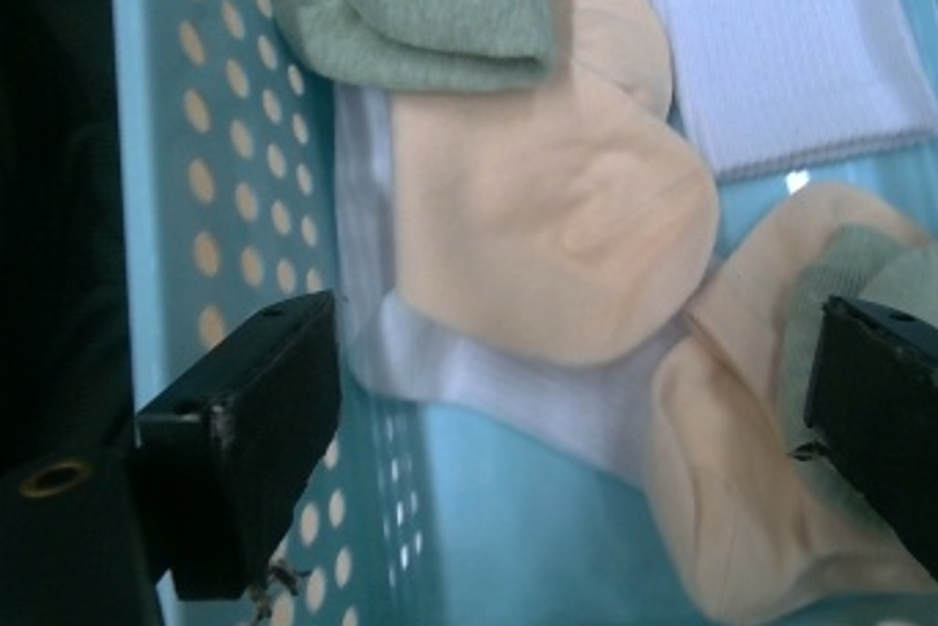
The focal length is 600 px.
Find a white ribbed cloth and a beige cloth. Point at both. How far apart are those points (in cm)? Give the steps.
White ribbed cloth: at (804, 91), depth ≈ 17.0 cm
Beige cloth: at (558, 196), depth ≈ 16.5 cm
Difference across the image ≈ 7.8 cm
Depth difference = 17.0 − 16.5 = 0.5 cm
Straight-line distance = √(difference across the image² + depth difference²) = √(7.8² + 0.5²) = 7.8 cm
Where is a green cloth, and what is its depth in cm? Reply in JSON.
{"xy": [415, 31], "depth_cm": 14.1}
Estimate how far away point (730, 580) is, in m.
0.14
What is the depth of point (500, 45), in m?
0.14
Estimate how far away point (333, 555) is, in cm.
15.0
